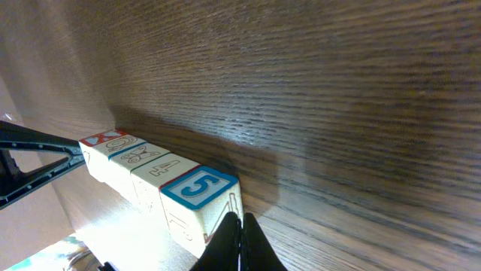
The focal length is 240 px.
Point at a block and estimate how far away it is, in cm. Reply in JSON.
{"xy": [201, 196], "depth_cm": 11.2}
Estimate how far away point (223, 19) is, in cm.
9.6
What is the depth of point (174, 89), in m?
0.135
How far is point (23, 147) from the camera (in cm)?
18.4
